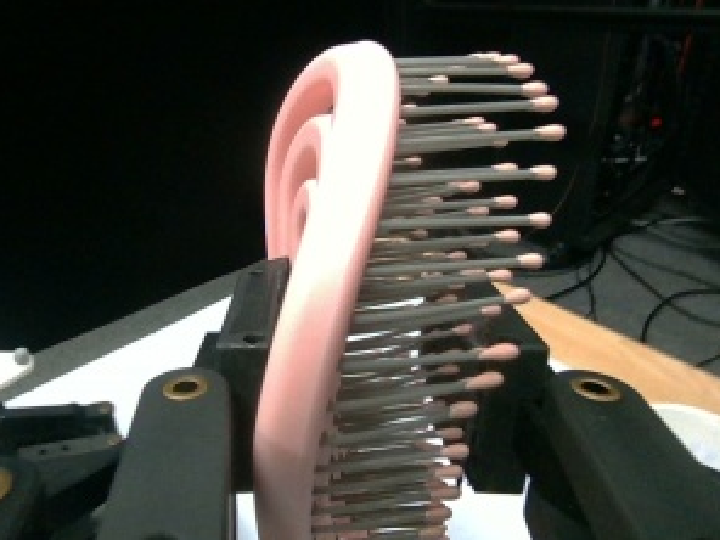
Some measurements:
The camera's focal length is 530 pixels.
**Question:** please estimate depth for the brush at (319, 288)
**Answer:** 5.8 centimeters

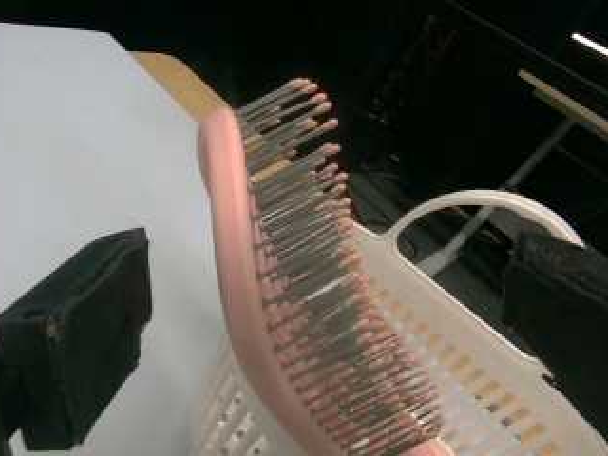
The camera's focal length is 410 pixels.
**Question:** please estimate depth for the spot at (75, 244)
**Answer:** 24.5 centimeters

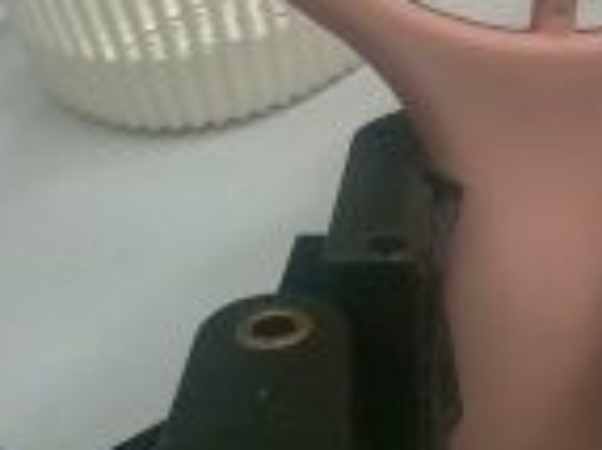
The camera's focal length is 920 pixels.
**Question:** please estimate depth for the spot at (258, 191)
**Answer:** 28.5 centimeters

